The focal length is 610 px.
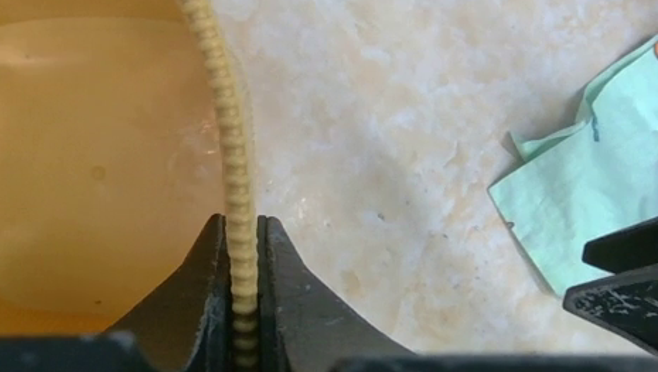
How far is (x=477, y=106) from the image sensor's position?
53.8cm

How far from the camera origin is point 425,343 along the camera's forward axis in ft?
1.628

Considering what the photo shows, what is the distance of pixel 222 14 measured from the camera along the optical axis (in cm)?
47.5

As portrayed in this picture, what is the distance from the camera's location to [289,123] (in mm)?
482

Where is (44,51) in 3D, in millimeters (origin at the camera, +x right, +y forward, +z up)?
(-109, 219, 51)

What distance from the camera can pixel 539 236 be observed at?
0.525m

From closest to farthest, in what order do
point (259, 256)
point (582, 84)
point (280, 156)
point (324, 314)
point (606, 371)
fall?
point (606, 371), point (324, 314), point (259, 256), point (280, 156), point (582, 84)

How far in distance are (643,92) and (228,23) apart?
1.239 ft

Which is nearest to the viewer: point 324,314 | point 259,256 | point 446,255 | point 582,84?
point 324,314

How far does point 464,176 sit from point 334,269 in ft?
0.451

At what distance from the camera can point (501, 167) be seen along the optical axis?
1.764 feet

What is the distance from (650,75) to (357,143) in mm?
287

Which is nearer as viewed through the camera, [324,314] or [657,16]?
[324,314]

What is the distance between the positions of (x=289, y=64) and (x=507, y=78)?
19.6cm

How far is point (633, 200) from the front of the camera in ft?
1.832

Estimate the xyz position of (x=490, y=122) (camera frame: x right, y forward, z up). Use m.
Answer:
(0.134, 0.540, 0.055)

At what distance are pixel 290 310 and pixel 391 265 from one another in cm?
41.1

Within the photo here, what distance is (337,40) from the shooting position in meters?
0.504

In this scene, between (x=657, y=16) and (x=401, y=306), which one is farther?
(x=657, y=16)

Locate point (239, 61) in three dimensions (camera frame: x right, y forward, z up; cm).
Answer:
(-7.1, 47.4, 9.8)

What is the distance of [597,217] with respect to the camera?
0.524 meters

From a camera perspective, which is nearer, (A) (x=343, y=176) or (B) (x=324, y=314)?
(B) (x=324, y=314)

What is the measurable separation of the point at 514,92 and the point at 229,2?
258mm
